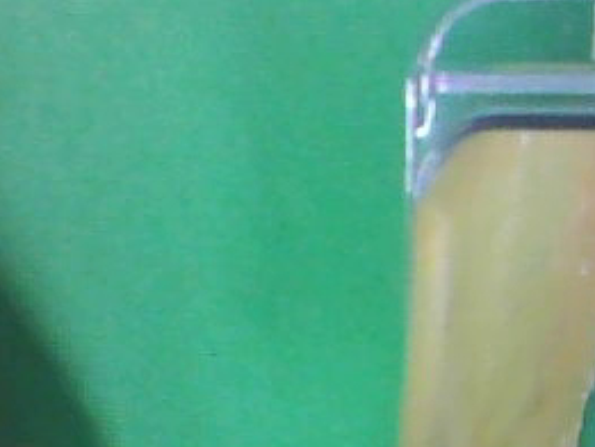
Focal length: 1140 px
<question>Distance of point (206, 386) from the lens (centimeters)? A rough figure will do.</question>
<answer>19cm.</answer>
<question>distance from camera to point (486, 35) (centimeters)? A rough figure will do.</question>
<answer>17cm.</answer>
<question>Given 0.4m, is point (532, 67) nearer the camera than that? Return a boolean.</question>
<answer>True</answer>
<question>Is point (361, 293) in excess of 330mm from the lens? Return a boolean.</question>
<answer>False</answer>
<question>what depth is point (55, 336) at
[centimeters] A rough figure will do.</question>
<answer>19cm.</answer>
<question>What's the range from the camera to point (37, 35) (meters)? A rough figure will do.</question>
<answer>0.18m.</answer>
